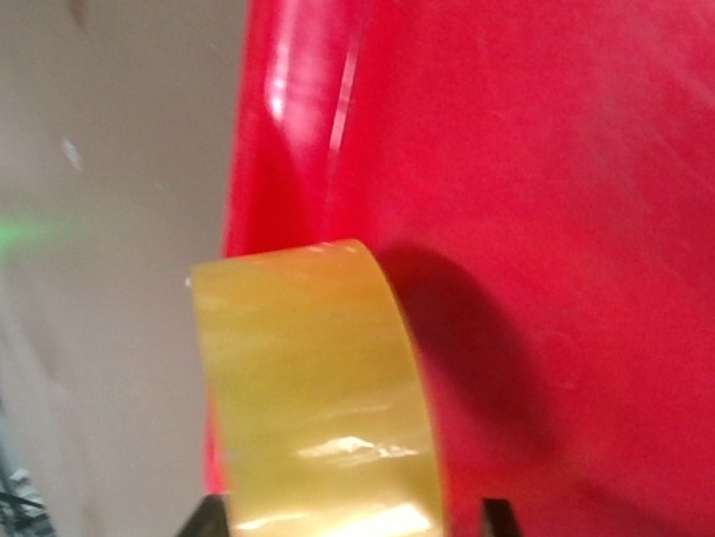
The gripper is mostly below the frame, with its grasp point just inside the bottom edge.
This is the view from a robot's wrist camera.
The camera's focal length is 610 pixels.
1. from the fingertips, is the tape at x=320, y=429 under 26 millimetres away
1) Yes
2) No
2
